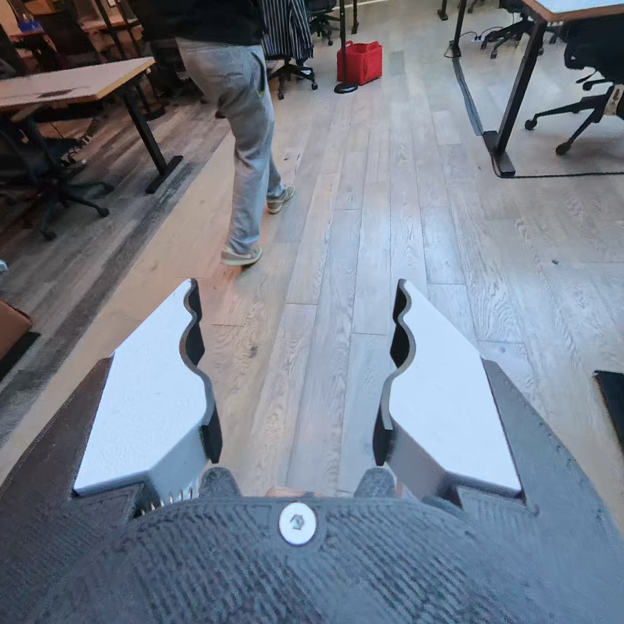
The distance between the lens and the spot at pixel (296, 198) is 2.1 m.
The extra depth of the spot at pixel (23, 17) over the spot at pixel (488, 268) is 3.1 m.
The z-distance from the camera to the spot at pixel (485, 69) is 3.1 m.
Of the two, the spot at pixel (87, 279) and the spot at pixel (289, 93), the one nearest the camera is the spot at pixel (87, 279).
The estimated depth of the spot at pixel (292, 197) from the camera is 2.1 m.
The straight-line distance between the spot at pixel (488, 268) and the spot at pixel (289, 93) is 3.1 m.
